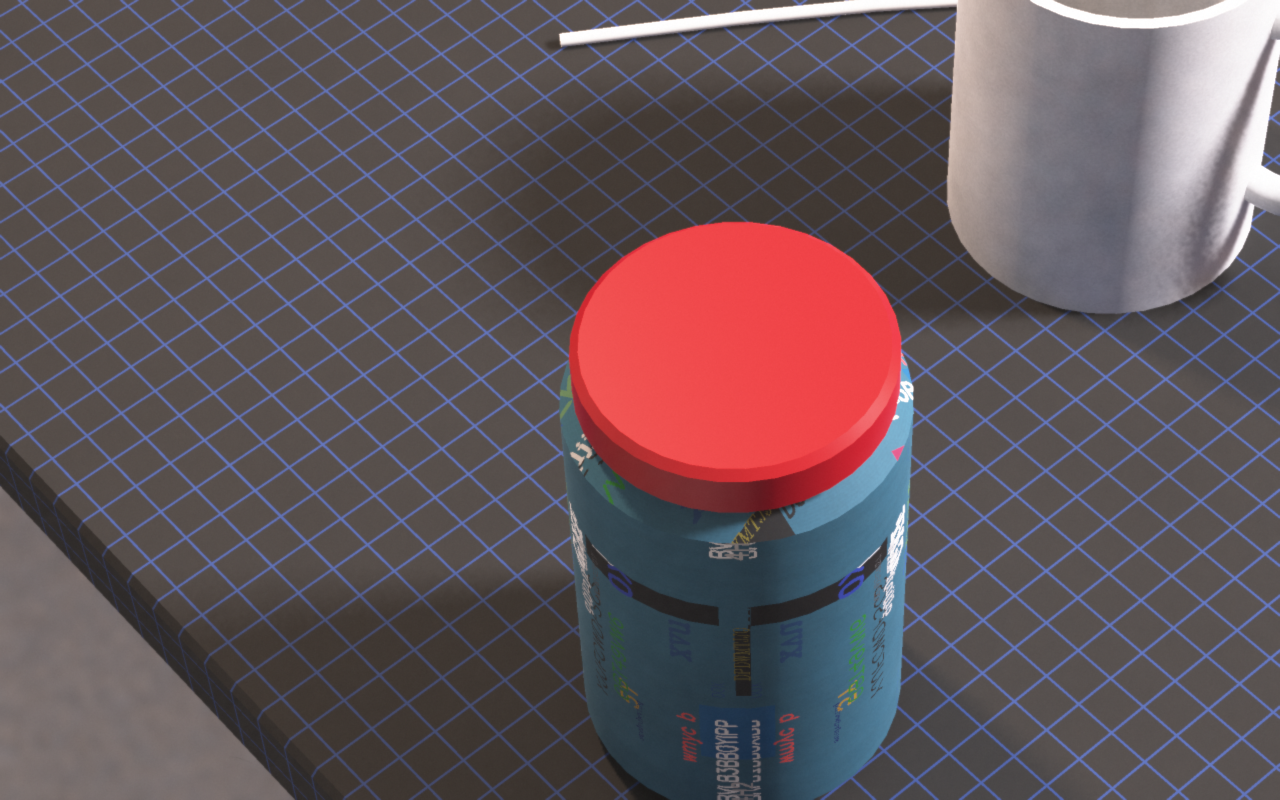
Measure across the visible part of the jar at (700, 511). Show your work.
Real span ≈ 7.6 cm
Opposite edges: (568, 511), (908, 511)
Span in the image = 908 - 568 = 340 px
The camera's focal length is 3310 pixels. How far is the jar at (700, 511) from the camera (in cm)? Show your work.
Distance from the camera = focal length * real span / span in the image = 3310 * 7.6 / 340 = 74.0 cm
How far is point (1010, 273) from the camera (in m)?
0.900
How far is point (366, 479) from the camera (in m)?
0.873
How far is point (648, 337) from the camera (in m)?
0.720
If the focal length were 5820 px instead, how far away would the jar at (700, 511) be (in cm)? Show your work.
Distance from the camera = focal length * real span / span in the image = 5820 * 7.6 / 340 = 130.1 cm
